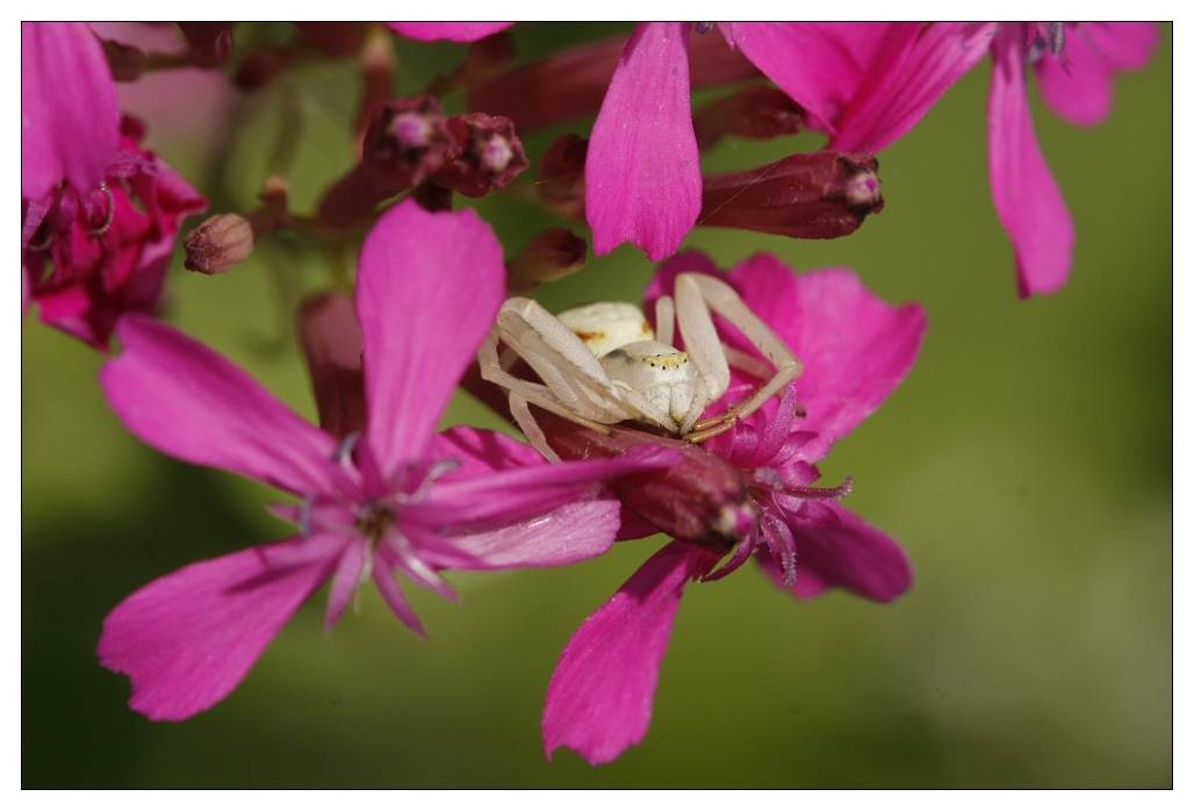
How far into the scene is the white crab spider at column 634, row 361, counting from the camera? Give it in millimetres. Just the number.

63

Could you tell me how far apart the reddish flower bud at column 669, row 492 and the white crab spider at column 634, row 361 really are? Give it in millimetres. Just the number.

7

Planning a pinch grasp on the magenta flower at column 346, row 479: how wide is it? Give it in millimetres. Just the number.

16

Estimate the distance between the camera and the magenta flower at column 346, row 479. Give it in millimetres. Just the number.

54

